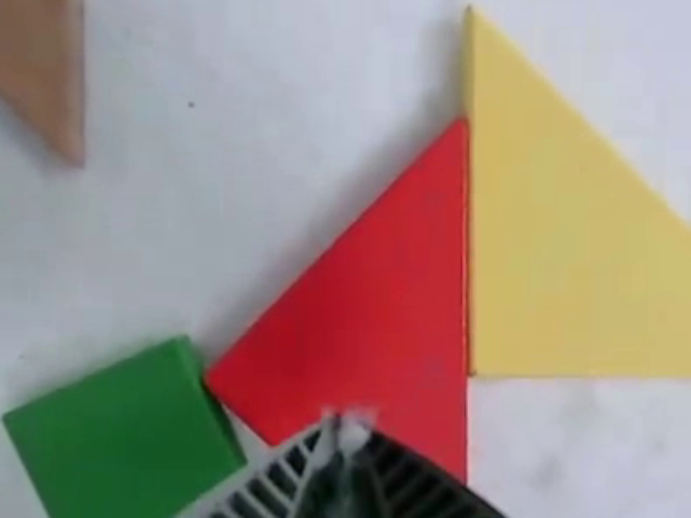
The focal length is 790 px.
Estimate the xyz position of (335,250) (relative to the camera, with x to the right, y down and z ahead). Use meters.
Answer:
(-0.002, -0.001, 0.136)

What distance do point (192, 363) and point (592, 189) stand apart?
0.075m

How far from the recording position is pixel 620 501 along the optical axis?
0.479 feet

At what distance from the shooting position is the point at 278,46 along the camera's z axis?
0.471 ft

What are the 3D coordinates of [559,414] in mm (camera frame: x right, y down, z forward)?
(40, 29, 145)

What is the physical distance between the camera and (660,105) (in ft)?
0.469

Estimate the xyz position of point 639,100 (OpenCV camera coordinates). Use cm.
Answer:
(5.3, -2.8, 14.3)

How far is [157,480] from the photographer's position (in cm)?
13.5

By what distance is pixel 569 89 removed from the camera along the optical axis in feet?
0.468

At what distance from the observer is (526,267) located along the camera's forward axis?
13.7 cm

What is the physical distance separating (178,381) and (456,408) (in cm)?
4.8

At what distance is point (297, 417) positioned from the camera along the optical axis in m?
0.138

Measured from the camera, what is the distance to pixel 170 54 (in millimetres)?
144

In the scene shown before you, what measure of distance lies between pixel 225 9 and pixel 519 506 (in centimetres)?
10.5

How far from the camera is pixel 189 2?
0.471 feet

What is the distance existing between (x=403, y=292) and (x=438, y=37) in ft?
0.151

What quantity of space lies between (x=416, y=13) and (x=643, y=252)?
5.8cm

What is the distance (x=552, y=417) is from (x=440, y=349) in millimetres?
27
